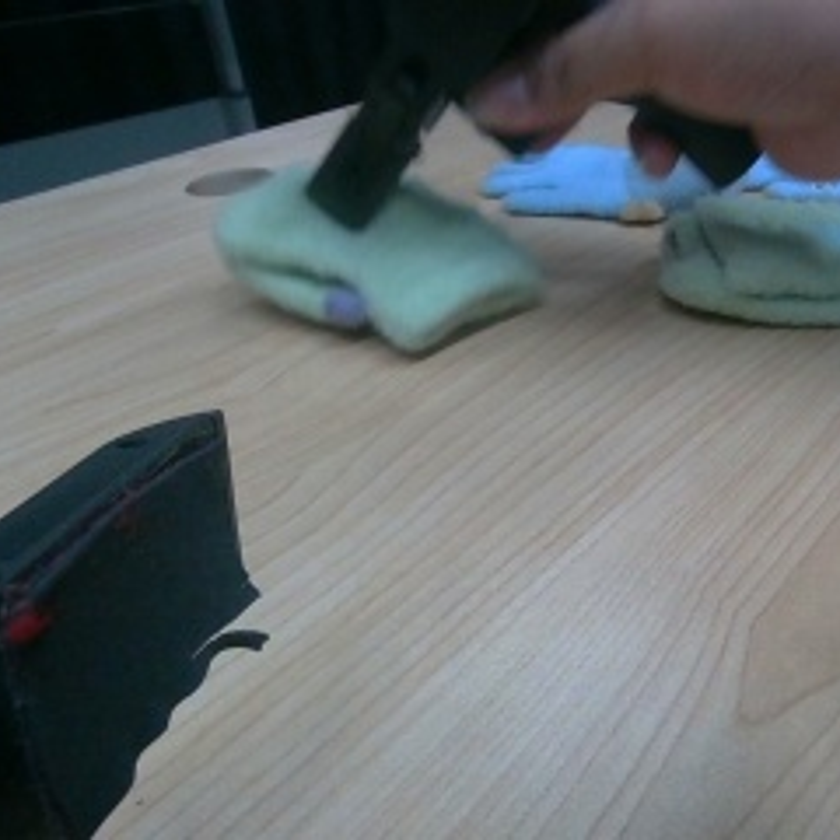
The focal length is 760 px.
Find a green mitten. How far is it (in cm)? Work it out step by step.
Pixel: (421, 274)
Edges: (230, 206), (525, 305)
Size in the image = √((525 - 230)² + (305 - 206)²) = 311 px
True size ≈ 11.4 cm
Depth = focal length × true size / size in the image = 760 × 11.4 / 311 = 27.9 cm
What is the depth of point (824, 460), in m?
0.204
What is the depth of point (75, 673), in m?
0.066
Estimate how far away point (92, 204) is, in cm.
41.2
